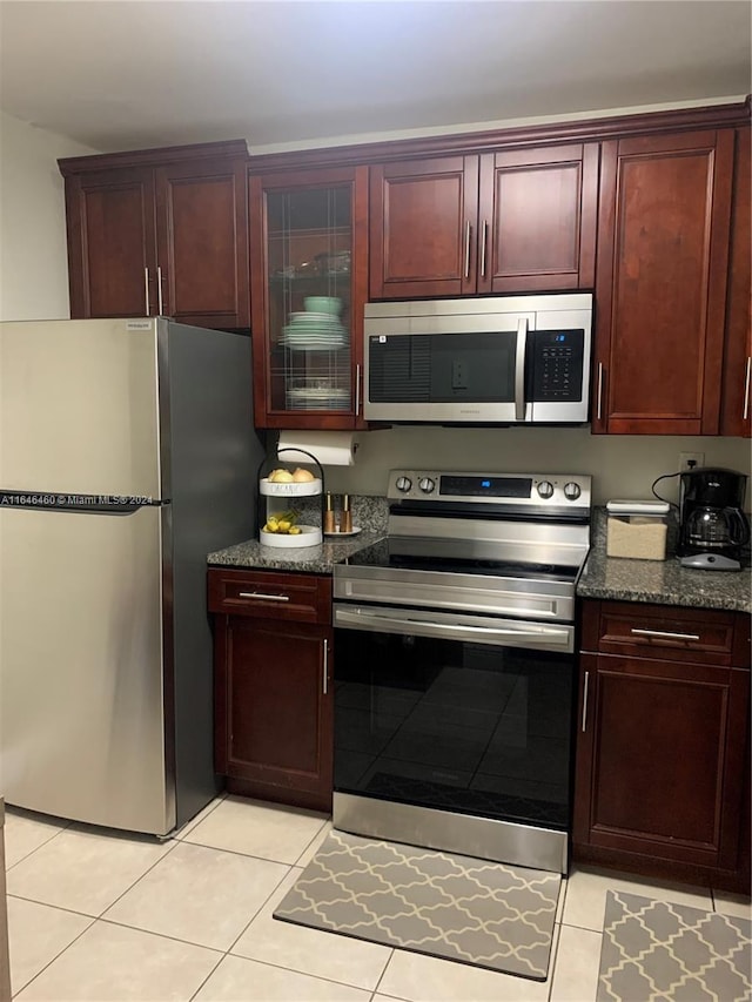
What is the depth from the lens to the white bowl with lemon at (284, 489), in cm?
281.8
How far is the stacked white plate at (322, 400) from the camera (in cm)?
283.0
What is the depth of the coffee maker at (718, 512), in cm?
249.4
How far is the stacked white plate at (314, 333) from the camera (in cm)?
280.1
